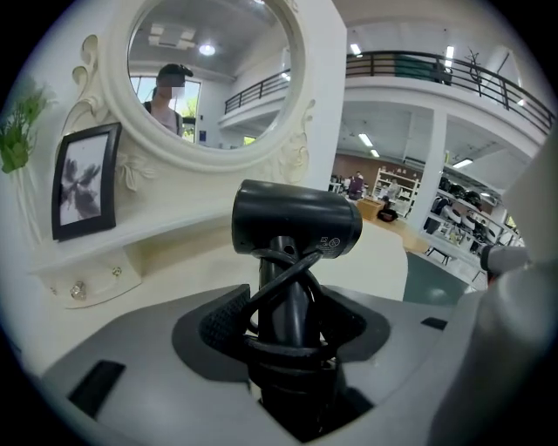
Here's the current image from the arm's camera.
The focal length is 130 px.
Query: Can you tell me which is farther away, the spot at pixel 289,127 or the handle near 288,313?
Result: the spot at pixel 289,127
